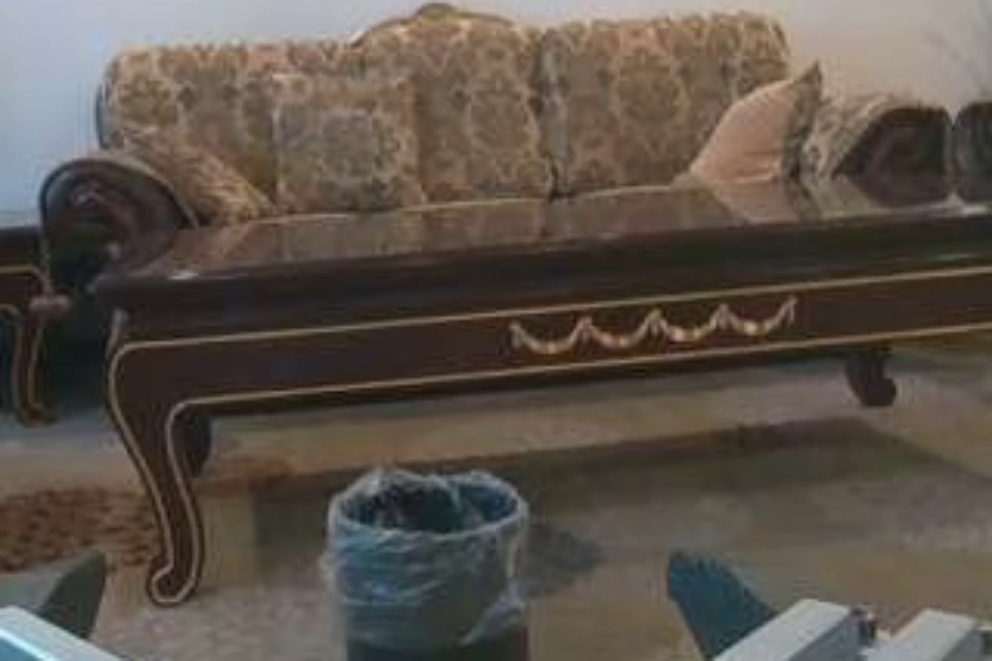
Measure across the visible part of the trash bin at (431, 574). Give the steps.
Actual size ~ 21.7 cm
Opposite edges: (327, 574), (519, 574)
Size in the image = 519 - 327 = 192 px
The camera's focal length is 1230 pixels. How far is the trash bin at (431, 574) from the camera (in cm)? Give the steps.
Depth = focal length * actual size / size in the image = 1230 * 21.7 / 192 = 139.0 cm
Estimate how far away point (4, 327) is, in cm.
319.3
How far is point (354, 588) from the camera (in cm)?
136.8
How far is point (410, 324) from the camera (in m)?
1.87
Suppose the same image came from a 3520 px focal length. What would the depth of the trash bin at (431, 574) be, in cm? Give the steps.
Depth = focal length * actual size / size in the image = 3520 * 21.7 / 192 = 397.8 cm
